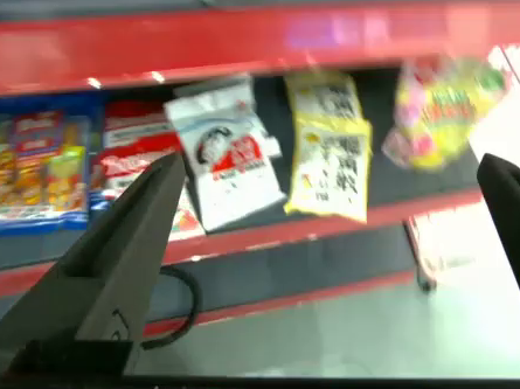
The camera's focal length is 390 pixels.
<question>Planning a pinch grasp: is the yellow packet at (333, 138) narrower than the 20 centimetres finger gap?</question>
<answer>Yes</answer>
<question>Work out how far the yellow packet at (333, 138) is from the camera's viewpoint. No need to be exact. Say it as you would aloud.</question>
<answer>Sixty-eight centimetres</answer>
